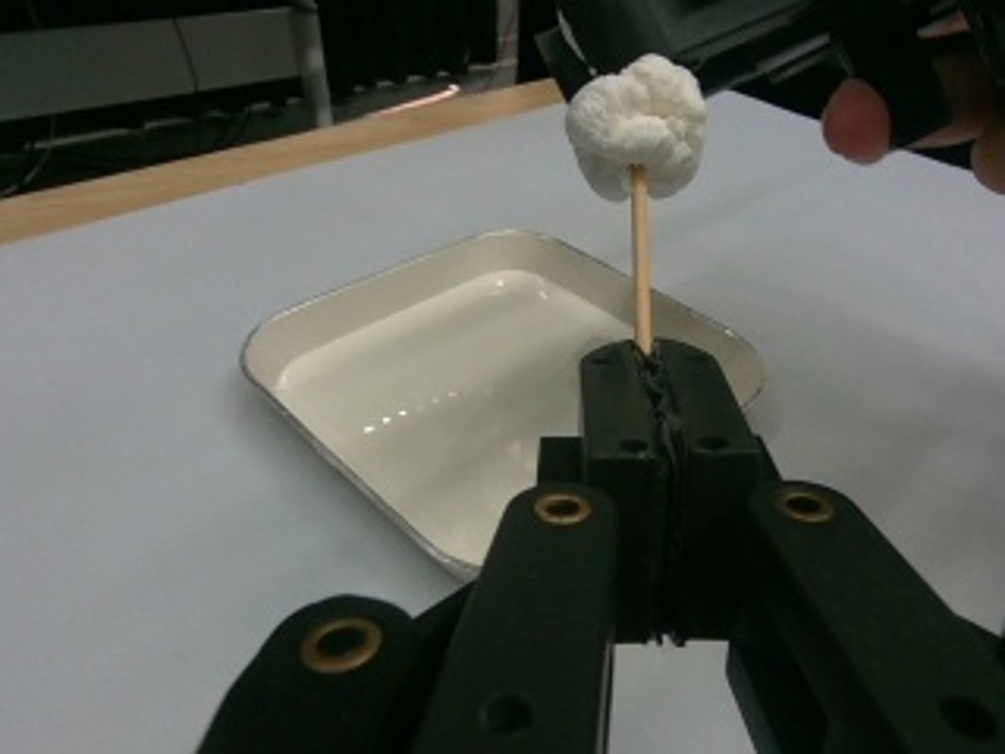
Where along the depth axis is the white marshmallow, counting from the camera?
9.4 cm
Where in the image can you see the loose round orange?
no loose round orange visible
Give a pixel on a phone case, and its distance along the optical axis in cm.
no phone case in this image
